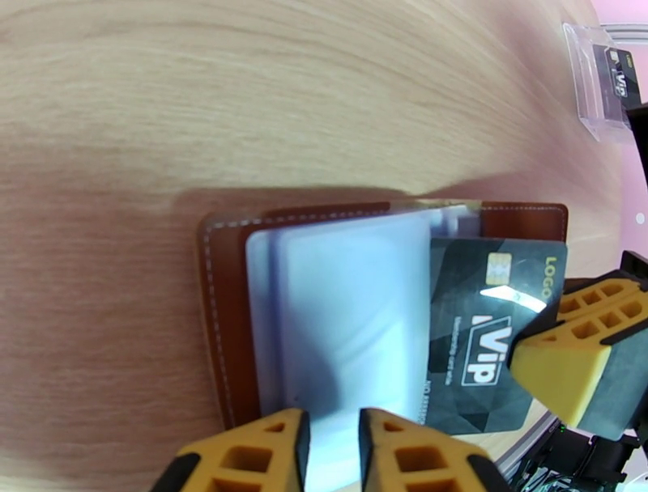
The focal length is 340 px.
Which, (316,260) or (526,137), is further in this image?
(526,137)

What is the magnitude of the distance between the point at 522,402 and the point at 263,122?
0.139m

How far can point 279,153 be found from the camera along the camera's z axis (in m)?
0.084

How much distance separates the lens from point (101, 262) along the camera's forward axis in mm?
64

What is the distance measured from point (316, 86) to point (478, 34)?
10.3cm

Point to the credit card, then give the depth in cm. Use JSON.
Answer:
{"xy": [478, 339], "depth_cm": 11.1}

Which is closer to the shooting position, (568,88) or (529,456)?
(568,88)

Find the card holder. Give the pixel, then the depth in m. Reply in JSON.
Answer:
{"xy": [223, 324], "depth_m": 0.079}

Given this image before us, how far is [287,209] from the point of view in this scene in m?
0.085

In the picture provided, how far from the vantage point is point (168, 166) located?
70 millimetres

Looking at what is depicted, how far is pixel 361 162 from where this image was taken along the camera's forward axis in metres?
0.098

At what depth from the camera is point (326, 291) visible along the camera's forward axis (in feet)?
0.287

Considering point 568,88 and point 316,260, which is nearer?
point 316,260

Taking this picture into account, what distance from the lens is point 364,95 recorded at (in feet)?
0.312

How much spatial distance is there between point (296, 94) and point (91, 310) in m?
0.075

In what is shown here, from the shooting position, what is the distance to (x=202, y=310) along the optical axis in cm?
7.8

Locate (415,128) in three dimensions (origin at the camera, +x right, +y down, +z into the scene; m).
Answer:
(0.030, -0.042, 0.108)

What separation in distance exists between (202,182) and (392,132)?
2.41 inches

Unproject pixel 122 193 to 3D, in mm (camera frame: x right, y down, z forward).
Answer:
(-46, -13, 65)
